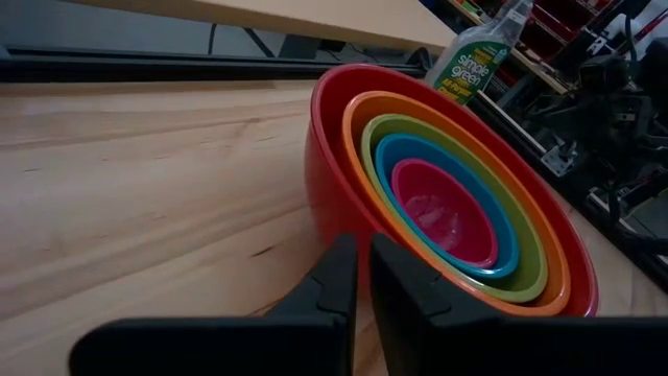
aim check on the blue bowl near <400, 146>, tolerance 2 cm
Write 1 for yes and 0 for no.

0

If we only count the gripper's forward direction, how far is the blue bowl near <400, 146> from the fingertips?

8.5 in

